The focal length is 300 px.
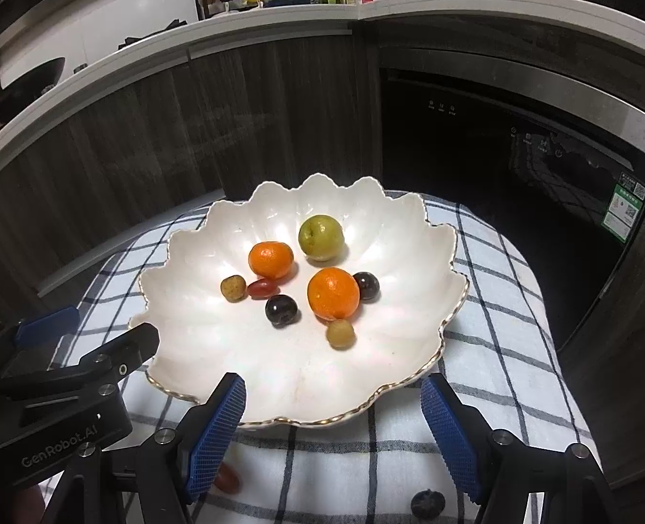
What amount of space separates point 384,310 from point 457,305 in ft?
0.284

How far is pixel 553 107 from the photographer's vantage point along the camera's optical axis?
0.273 m

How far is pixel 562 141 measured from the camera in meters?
0.283

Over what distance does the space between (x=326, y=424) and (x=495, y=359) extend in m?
0.160

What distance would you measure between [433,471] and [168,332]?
0.239 metres

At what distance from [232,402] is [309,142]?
673 mm

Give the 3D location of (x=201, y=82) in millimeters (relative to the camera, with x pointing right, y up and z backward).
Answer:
(-245, 372, -487)

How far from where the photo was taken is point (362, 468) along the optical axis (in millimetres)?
164

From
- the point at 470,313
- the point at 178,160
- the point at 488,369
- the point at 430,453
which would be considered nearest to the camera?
the point at 430,453

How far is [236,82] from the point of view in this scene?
0.521 meters

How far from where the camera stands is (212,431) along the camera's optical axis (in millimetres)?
77

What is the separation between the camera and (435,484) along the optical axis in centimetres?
14.4

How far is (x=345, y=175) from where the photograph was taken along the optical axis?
778mm

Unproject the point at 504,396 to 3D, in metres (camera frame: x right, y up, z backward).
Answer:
(0.140, -0.100, -0.179)

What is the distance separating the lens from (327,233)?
0.964ft

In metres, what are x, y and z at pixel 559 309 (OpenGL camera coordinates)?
(0.402, -0.068, -0.381)

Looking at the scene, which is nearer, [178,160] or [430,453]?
[430,453]

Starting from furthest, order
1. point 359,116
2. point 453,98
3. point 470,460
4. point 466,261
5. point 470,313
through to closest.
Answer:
1. point 359,116
2. point 453,98
3. point 466,261
4. point 470,313
5. point 470,460

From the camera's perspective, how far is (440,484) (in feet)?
0.470

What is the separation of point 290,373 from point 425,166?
21.44 inches

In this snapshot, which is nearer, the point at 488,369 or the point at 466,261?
the point at 488,369

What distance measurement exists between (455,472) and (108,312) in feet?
1.321
